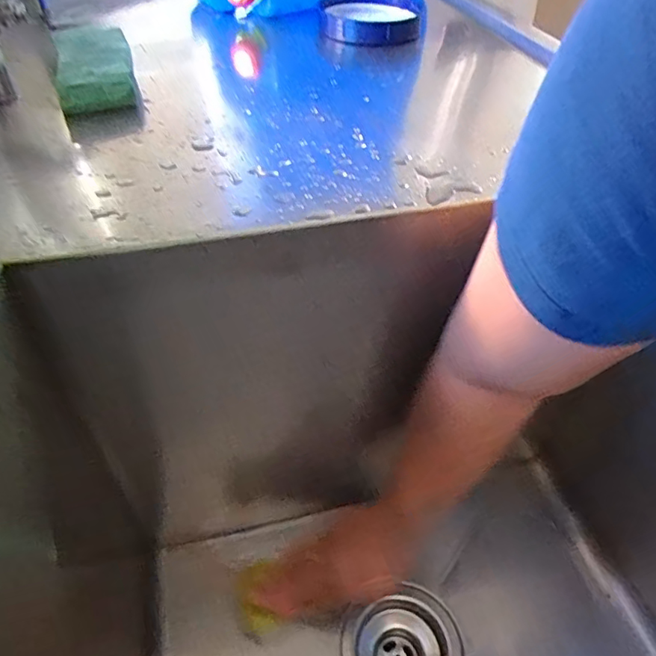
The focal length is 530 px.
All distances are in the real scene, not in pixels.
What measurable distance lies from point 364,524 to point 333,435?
0.110 m

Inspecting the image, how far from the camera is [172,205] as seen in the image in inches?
13.62

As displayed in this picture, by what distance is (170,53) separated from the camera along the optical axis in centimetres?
87.5

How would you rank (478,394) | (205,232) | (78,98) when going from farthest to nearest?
(78,98)
(478,394)
(205,232)

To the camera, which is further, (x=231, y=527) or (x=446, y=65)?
(x=446, y=65)

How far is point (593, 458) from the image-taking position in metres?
0.784

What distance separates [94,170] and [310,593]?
41.5cm

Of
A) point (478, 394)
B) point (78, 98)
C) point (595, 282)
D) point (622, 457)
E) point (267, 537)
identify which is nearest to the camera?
point (595, 282)

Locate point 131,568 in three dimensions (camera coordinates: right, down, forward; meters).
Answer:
(-0.208, 0.256, 0.566)

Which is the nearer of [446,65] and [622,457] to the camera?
[622,457]

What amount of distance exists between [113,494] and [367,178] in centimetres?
39.0

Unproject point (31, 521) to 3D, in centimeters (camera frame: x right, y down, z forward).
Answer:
(-27.6, 18.0, 49.6)

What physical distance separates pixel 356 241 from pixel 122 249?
146mm

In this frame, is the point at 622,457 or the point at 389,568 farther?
the point at 622,457

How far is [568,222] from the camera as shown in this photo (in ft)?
0.638

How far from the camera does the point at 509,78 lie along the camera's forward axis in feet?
4.203

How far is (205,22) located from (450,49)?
0.643 meters

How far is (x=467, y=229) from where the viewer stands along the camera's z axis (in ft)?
1.227

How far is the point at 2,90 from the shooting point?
0.475m

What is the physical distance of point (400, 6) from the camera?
0.657m

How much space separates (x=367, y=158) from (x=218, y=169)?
0.110 metres

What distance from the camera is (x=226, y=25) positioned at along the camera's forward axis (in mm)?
649

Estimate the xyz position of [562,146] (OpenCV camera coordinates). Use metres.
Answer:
(0.081, -0.063, 0.184)
